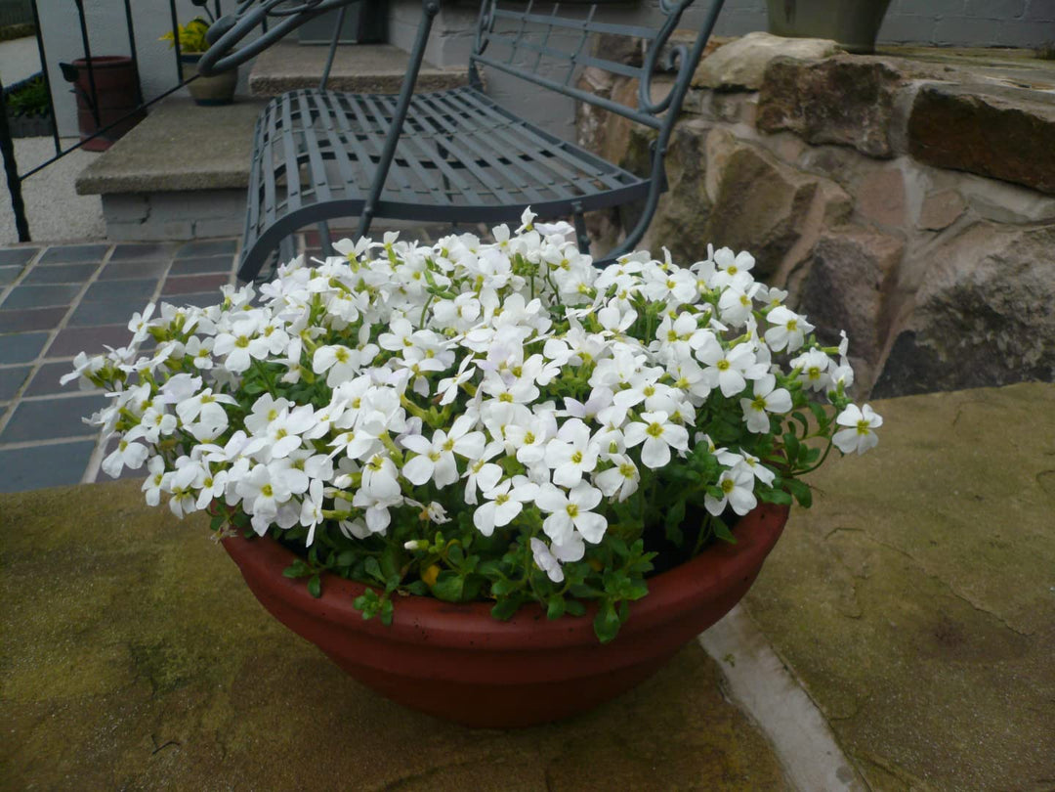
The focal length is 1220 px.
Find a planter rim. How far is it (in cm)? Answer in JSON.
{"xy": [530, 614], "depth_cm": 63.9}
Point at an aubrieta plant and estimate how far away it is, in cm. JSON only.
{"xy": [483, 414], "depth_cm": 64.9}
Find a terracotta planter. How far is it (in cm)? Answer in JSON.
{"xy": [511, 648], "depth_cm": 63.5}
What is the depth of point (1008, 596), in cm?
82.2
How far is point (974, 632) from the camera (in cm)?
79.6
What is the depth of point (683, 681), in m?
0.761
